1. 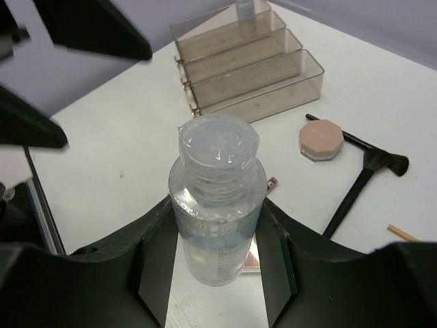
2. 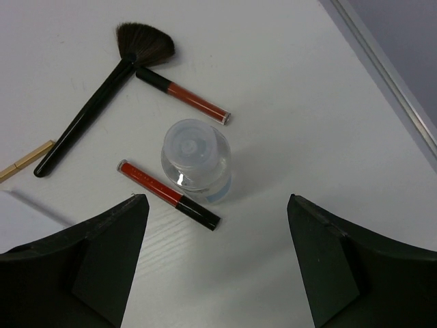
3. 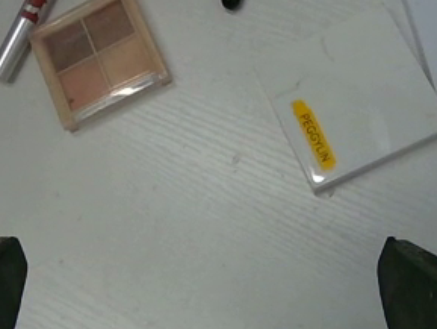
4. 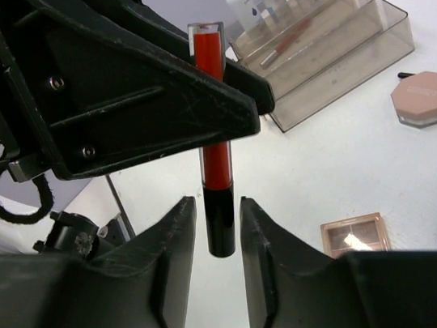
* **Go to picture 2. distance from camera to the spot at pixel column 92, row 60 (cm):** 28
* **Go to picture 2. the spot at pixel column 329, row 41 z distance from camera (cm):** 27
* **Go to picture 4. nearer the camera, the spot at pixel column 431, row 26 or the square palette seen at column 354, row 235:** square palette seen at column 354, row 235
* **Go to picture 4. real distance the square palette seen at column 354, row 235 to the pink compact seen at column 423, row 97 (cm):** 18
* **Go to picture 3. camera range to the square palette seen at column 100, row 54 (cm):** 34
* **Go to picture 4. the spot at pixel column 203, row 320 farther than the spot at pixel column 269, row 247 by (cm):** 33
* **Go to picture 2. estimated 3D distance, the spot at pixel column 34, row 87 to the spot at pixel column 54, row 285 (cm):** 28
